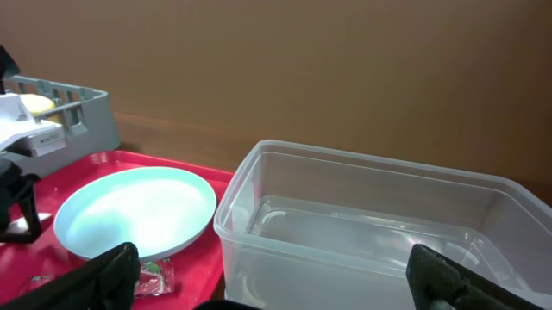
Query: If you stood opposite the camera facing the lens, which side is the light blue plate at (147, 206) on, right or left?
Result: right
Query: If this photo were cropped to just its left half, would most of the light blue plate at (147, 206) survive the crop?
Result: yes
